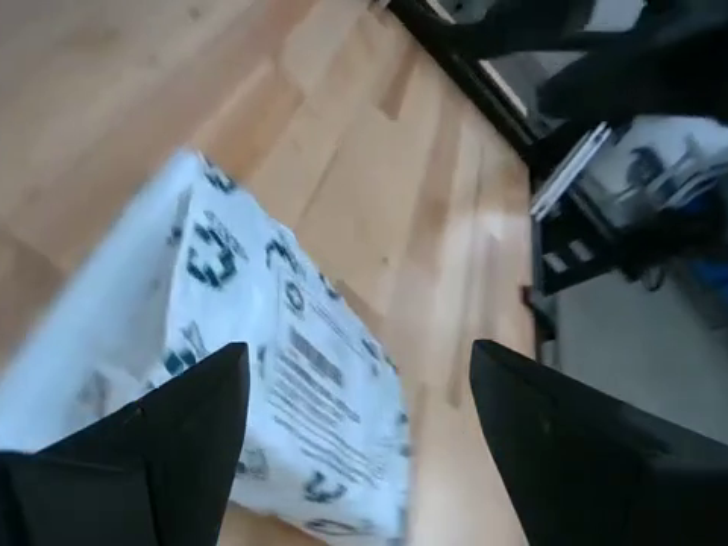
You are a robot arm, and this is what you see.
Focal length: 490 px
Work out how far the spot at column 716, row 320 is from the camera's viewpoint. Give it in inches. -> It's 197.0 inches away.
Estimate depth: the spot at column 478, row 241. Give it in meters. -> Estimated at 0.541 meters.
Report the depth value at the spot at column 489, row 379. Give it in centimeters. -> Roughly 9.7 centimeters from the viewpoint.
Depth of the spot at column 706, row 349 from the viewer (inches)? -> About 182.4 inches from the camera.
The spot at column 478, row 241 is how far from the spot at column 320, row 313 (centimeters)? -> About 35.3 centimeters, straight-line.
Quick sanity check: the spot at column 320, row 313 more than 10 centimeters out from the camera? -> Yes
